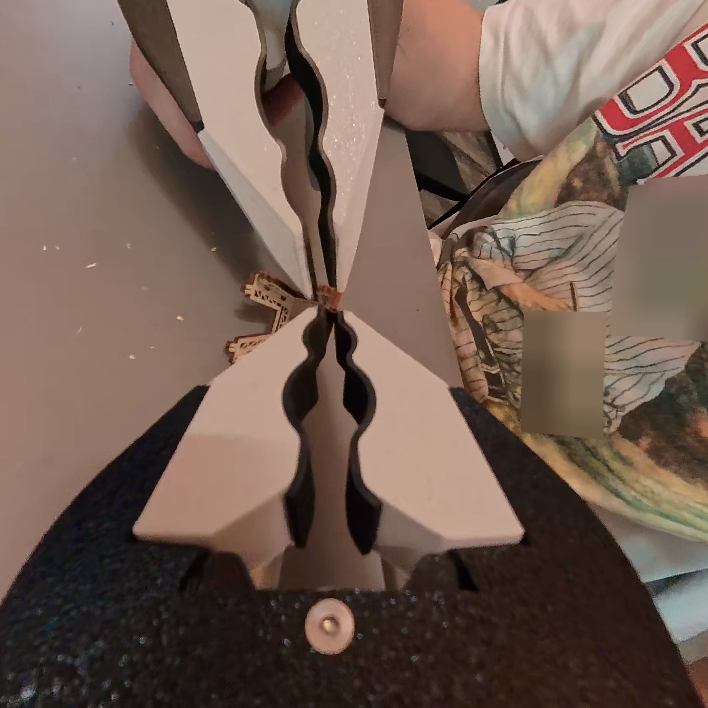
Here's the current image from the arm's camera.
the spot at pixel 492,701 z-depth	5 centimeters
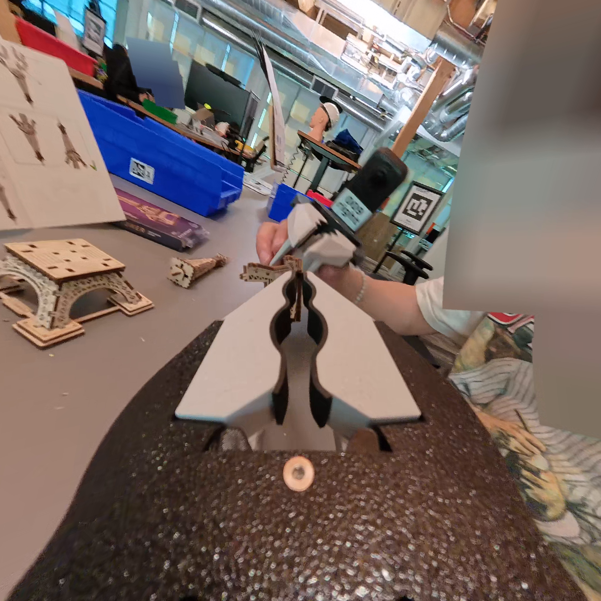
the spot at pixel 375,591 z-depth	4 centimeters
